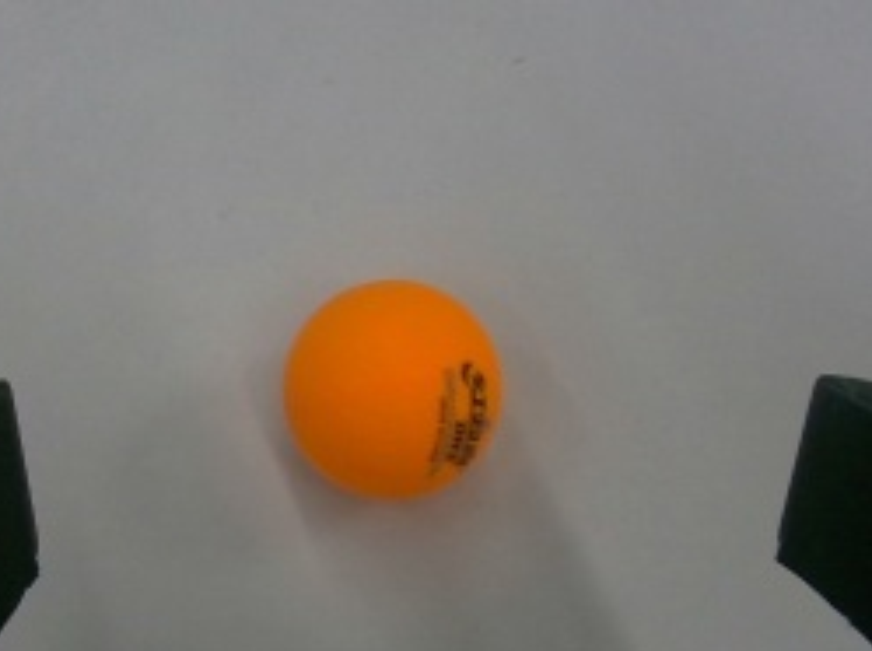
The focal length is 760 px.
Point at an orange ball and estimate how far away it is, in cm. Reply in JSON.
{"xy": [393, 386], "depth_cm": 12.5}
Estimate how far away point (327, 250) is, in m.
0.17
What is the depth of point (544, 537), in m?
0.15
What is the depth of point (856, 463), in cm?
7.7
